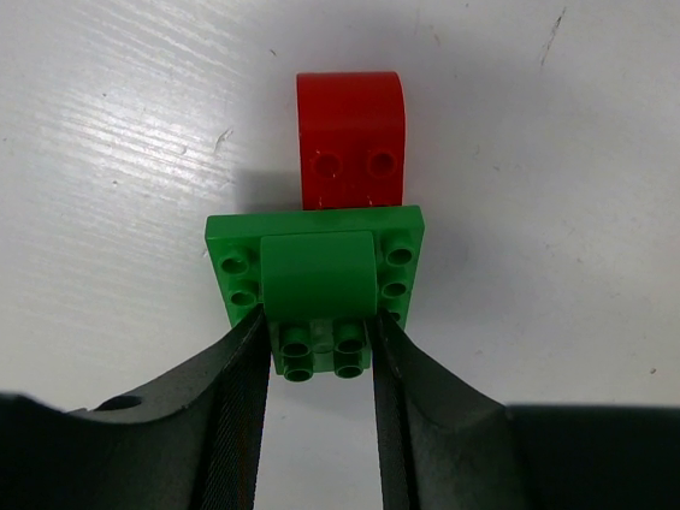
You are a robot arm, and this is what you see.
**Question:** Which one is farther, camera-wise: pixel 418,276 or pixel 430,398?
**Answer:** pixel 418,276

**Question:** What is the depth value of pixel 584,78?
**Answer:** 15.4 cm

**Question:** What's the depth to pixel 417,218?
**Answer:** 13.8 cm

